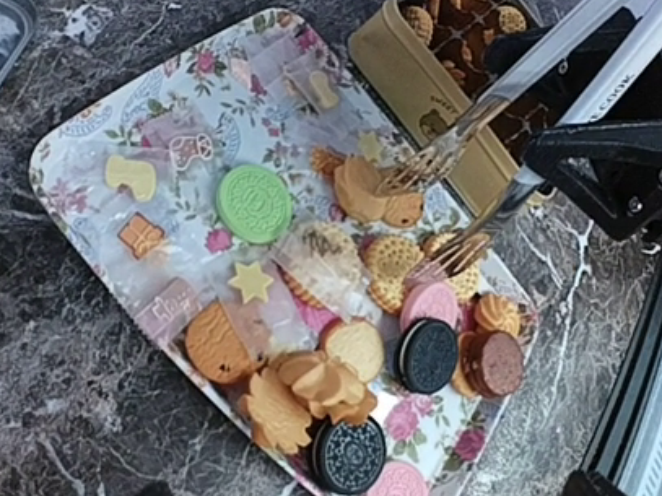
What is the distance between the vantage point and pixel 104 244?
0.25m

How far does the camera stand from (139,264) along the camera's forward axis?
0.25 m

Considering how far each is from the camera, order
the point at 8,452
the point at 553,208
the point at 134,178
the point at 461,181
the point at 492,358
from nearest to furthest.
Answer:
1. the point at 8,452
2. the point at 134,178
3. the point at 492,358
4. the point at 461,181
5. the point at 553,208

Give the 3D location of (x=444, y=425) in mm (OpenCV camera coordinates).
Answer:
(70, 111, 333)

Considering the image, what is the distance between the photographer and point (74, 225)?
0.809 ft

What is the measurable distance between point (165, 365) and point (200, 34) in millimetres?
199

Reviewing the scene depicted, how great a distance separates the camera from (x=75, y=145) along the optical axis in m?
0.26

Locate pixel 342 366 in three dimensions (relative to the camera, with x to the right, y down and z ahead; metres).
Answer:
(0.005, 0.057, 0.267)

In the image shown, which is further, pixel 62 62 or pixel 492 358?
pixel 492 358

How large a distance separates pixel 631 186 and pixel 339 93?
20.6 cm

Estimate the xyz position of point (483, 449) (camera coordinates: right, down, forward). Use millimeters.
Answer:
(93, 126, 324)

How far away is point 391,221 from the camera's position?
1.145 ft

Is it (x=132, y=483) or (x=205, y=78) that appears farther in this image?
(x=205, y=78)

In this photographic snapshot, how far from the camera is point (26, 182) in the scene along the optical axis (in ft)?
0.80

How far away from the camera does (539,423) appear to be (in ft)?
1.26

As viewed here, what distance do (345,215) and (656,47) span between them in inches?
8.13

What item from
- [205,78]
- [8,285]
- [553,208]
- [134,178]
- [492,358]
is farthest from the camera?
[553,208]

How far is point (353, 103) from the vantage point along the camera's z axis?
0.36 metres

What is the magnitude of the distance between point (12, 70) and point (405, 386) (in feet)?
0.91

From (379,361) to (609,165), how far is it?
0.545 feet

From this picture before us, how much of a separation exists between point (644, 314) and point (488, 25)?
336 mm

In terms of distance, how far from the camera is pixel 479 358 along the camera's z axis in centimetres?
33.2

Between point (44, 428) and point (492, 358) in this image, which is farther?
point (492, 358)
